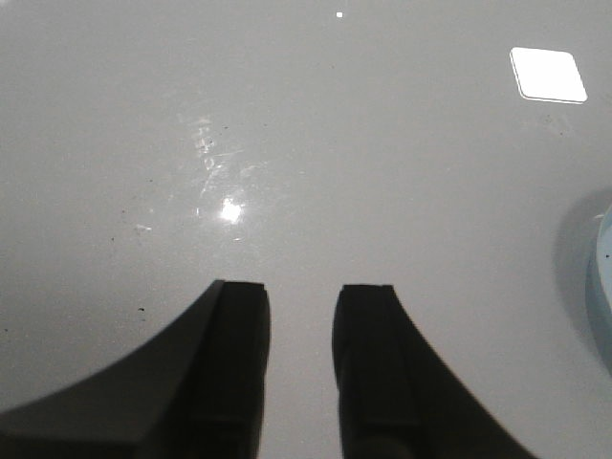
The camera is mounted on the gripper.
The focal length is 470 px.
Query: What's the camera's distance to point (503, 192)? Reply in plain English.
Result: Looks like 35.7 cm.
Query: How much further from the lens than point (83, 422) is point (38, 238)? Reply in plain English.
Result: Depth difference is 23.5 cm.
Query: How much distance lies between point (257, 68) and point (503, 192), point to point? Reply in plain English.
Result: 22.1 cm
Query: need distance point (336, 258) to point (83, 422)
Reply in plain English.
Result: Looks like 25.5 cm.
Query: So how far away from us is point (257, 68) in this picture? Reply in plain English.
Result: The camera is 39.6 cm from point (257, 68).
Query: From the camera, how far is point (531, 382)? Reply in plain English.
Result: Around 28.6 cm.
